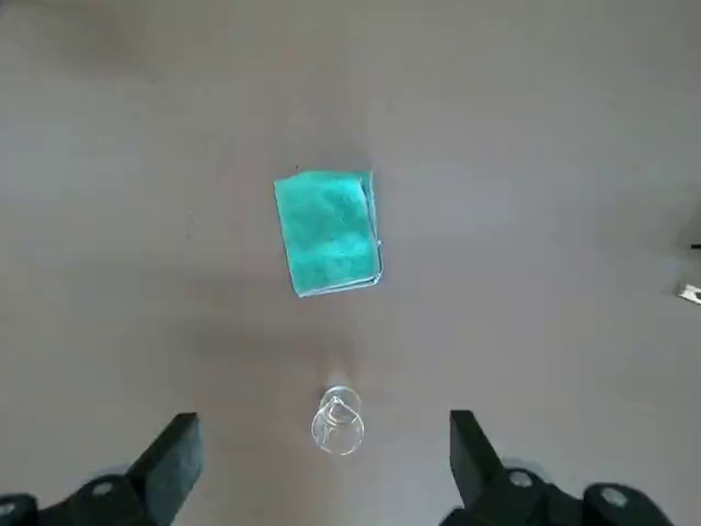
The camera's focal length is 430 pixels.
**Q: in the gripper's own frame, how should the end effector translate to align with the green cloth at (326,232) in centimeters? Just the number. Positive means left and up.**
2.4, 5.1

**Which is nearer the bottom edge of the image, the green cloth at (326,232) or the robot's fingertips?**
the robot's fingertips

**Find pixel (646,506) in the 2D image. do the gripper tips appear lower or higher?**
higher

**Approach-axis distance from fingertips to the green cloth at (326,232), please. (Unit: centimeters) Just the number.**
37.3

